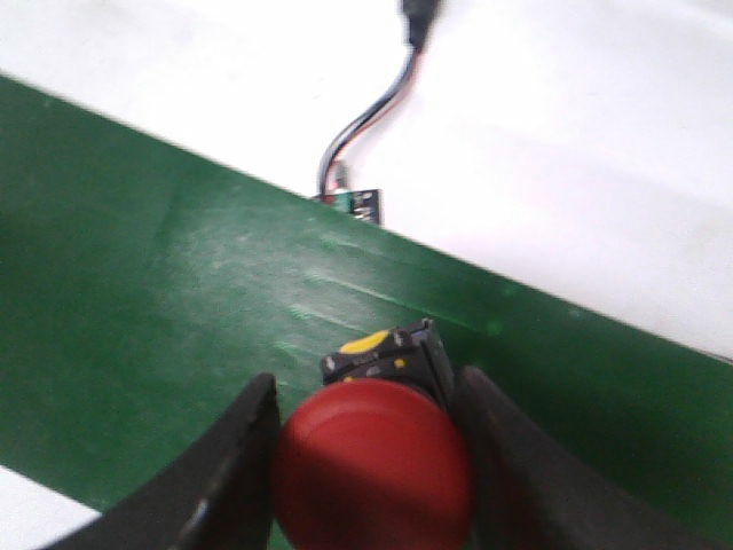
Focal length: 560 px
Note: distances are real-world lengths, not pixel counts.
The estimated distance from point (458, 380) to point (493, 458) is 2.3 centimetres.
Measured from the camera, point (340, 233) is 22.0 centimetres away.
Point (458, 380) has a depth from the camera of 10.8 centimetres.
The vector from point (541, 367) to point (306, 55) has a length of 19.5 centimetres.
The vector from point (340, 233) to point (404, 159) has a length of 8.4 centimetres.
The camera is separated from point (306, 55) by 29.6 centimetres.
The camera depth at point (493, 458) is 8.6 centimetres.
